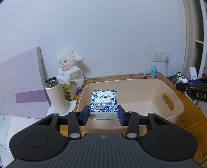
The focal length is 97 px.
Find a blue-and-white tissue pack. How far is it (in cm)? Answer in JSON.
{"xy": [103, 103], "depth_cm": 14.9}
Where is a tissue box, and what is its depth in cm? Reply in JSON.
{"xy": [68, 90], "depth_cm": 44.1}
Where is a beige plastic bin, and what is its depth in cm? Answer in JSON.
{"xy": [179, 110], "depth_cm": 20.6}
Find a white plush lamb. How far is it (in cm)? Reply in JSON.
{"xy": [70, 67], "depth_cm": 51.0}
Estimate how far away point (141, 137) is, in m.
0.057
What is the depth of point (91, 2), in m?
0.424
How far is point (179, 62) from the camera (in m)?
0.664
